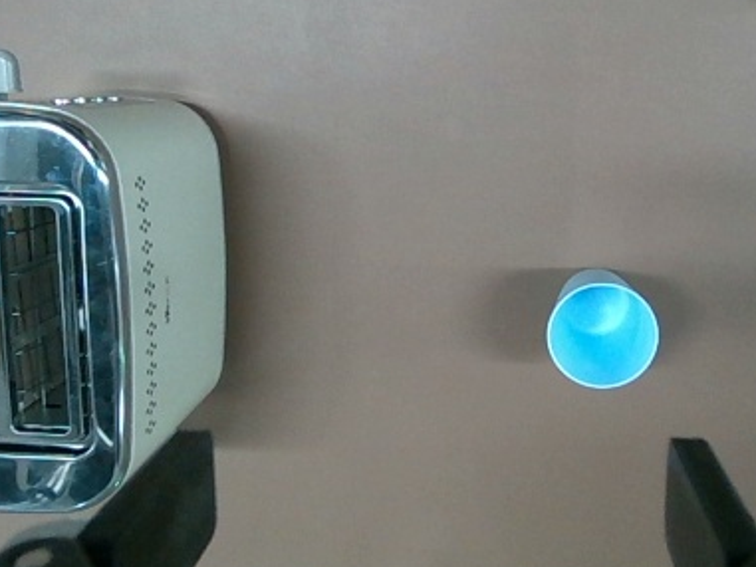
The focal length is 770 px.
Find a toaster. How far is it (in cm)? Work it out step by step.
Location: (84, 201)
Endpoints: (38, 102), (55, 510)
Size in pixels = √((55 − 38)² + (510 − 102)²) = 408 px
True size ≈ 25.4 cm
Depth = focal length × true size ÷ size in pixels = 770 × 25.4 ÷ 408 = 47.9 cm
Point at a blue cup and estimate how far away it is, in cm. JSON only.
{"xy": [600, 330], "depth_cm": 60.6}
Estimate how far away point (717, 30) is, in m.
0.582
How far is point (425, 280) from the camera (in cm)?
62.0
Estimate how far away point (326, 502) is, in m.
0.652
